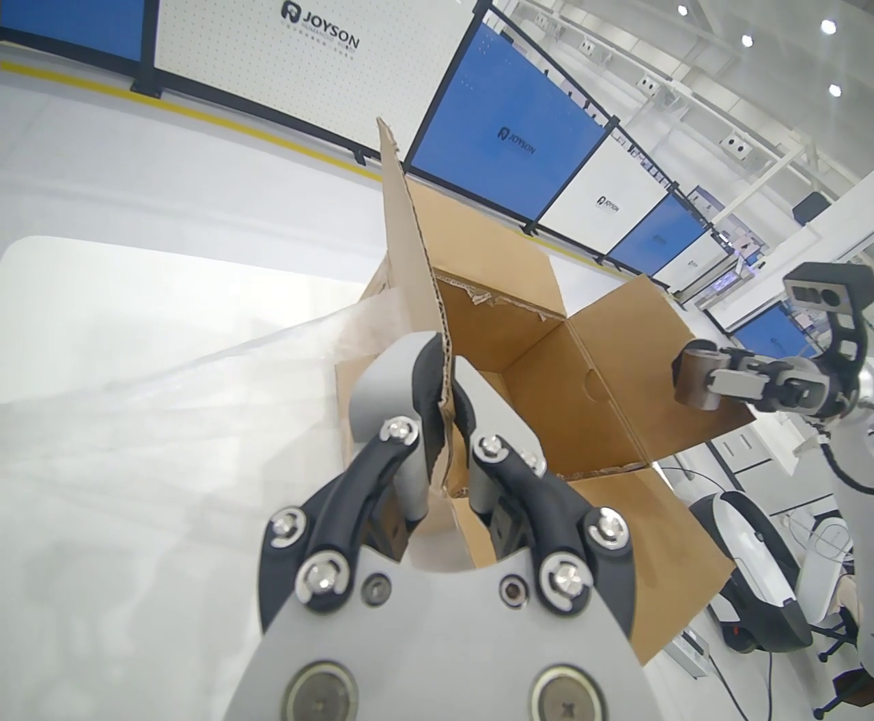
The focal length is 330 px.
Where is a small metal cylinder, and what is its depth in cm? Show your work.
Location: (693, 386)
Edge pixels: (694, 407), (707, 349)
Size in the image = √((707 - 694)² + (407 - 349)²) = 59 px
True size ≈ 5.6 cm
Distance from the camera = focal length · true size / size in the image = 330 · 5.6 / 59 = 31.3 cm
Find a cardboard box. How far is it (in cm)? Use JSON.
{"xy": [587, 379], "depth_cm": 45.2}
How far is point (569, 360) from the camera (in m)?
0.478
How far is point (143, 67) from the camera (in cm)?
144.3
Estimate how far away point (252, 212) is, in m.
1.418
